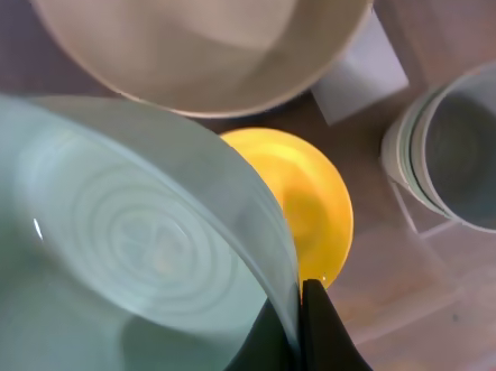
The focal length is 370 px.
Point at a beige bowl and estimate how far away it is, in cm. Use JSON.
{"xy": [190, 24], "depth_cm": 26.0}
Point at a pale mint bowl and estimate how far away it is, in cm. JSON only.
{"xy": [110, 247], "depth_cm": 12.6}
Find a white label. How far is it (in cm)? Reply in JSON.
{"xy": [363, 74], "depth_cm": 28.6}
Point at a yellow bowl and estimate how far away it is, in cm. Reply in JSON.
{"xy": [318, 210], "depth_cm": 24.8}
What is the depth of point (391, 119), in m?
0.291
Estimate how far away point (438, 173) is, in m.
0.274
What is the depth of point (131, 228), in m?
0.122
